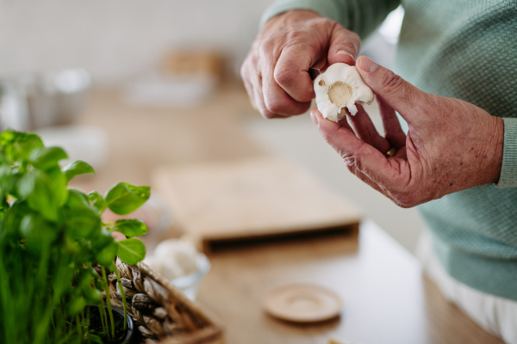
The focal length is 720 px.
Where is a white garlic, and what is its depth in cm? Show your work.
Location: (340, 91)
Edges: (318, 107), (361, 77)
Span in pixels = √((361 - 318)² + (107 - 77)²) = 52 px
Real span ≈ 4.7 cm
Distance from the camera = focal length × real span / span in pixels = 720 × 4.7 / 52 = 65.1 cm
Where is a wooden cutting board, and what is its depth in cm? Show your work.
Location: (250, 201)
Edges: (153, 187), (360, 211)
Span in pixels = √((360 - 153)² + (211 - 187)²) = 208 px
Real span ≈ 31.8 cm
Distance from the camera = focal length × real span / span in pixels = 720 × 31.8 / 208 = 110.1 cm
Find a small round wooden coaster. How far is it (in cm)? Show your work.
Location: (302, 303)
Edges: (264, 302), (341, 304)
Span in pixels = √((341 - 264)² + (304 - 302)²) = 77 px
Real span ≈ 8.9 cm
Distance from the camera = focal length × real span / span in pixels = 720 × 8.9 / 77 = 83.2 cm
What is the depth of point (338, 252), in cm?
97.4
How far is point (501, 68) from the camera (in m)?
0.68
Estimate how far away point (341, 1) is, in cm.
86.0
